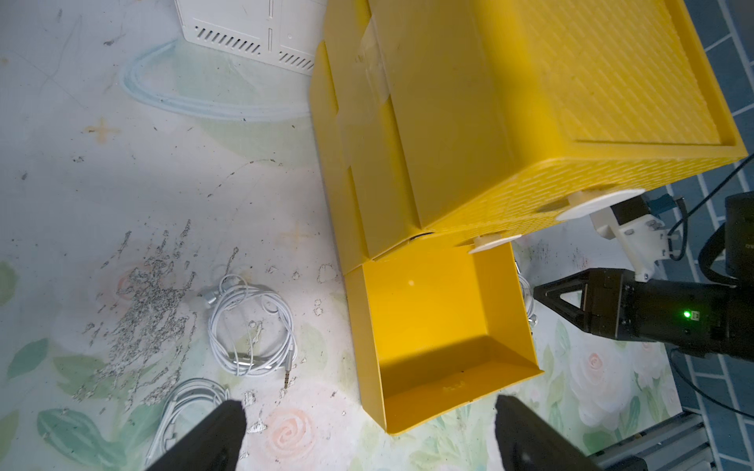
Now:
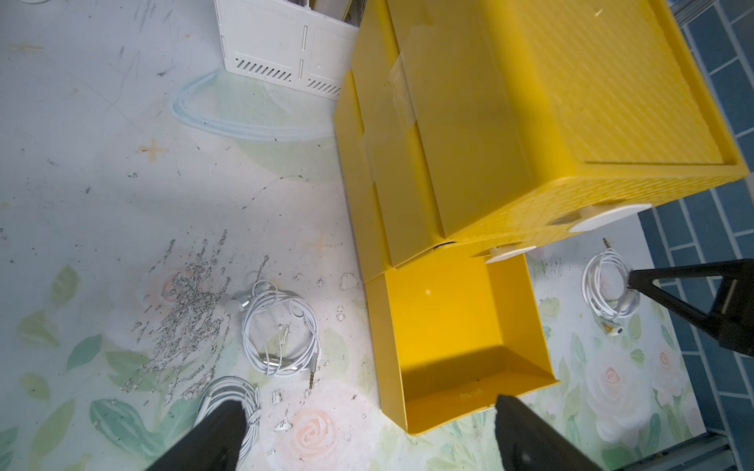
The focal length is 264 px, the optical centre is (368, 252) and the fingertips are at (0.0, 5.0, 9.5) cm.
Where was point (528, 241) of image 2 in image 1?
[514, 230]
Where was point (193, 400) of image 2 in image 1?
[157, 406]
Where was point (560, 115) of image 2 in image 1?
[548, 84]
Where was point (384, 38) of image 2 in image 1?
[356, 2]
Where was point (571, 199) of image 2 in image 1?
[559, 184]
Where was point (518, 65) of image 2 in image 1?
[500, 22]
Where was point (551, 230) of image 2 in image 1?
[537, 217]
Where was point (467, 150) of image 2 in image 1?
[444, 128]
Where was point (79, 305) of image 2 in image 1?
[20, 307]
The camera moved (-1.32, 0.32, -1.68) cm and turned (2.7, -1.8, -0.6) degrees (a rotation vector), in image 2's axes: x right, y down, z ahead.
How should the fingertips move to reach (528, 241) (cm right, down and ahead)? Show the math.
Match in image 1: (514, 230)
Lens distortion: small
With the camera's turn undone = (514, 230) rotated by (-2.7, 1.8, 0.6) degrees = (525, 244)
Disparity in x = 525 − 528 = -3 px, too small to triangulate
Depth by eye ≈ 23.2 cm
Right of the camera ≈ 14.2 cm
Down from the camera ≈ -0.9 cm
Offset = (right, down, depth) − fingertips = (14.2, -0.9, 23.2) − (0.0, 5.0, 9.5) = (14.2, -5.9, 13.7) cm
If I closed now, would that point be between the fingertips? no
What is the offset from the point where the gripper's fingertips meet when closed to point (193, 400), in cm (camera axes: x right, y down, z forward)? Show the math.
Match in image 1: (157, 406)
Lens distortion: small
With the camera's turn undone = (157, 406) rotated by (-2.7, 1.8, 0.6) degrees = (163, 417)
Disparity in x = 163 − 193 = -30 px
Pixels from centre = 163 − 368 = -205 px
Depth = (focal length × move right − pixels from centre × move ahead) ÷ disparity = (264 × (-1.32) − (-205) × (-1.68)) ÷ (-30) = (-348.48 − 344.4) ÷ (-30) = -692.88 ÷ (-30) = 23.1 cm
Right of the camera ≈ -15.3 cm
Down from the camera ≈ 12.1 cm
Offset = (right, down, depth) − fingertips = (-15.3, 12.1, 23.1) − (0.0, 5.0, 9.5) = (-15.3, 7.1, 13.6) cm
If I closed now, would that point be between the fingertips? no
